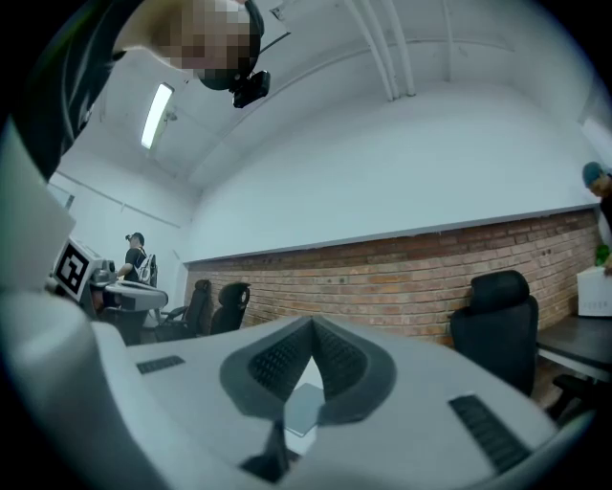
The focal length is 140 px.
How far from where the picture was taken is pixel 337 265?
0.939 meters

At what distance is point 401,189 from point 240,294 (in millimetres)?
1210

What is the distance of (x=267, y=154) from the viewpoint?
164.6cm

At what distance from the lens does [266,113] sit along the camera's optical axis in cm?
148.5

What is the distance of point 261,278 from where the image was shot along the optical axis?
1255 mm

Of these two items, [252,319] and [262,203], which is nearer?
[252,319]

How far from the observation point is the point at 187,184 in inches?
108.71

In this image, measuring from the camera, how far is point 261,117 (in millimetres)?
1532

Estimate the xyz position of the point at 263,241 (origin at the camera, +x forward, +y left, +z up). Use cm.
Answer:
(116.4, 38.0, 1.2)

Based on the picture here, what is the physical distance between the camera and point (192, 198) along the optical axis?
9.323 ft

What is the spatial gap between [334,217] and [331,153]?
0.613 metres

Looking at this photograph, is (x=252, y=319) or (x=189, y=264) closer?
(x=252, y=319)

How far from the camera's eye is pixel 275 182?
1333 mm

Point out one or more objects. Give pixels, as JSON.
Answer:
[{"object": "book", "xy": [301, 412]}]

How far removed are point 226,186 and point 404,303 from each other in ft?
8.708

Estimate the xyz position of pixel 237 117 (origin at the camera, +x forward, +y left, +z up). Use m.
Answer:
(1.511, 0.999, 1.756)

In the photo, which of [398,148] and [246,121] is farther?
[246,121]

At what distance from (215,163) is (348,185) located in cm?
268.7
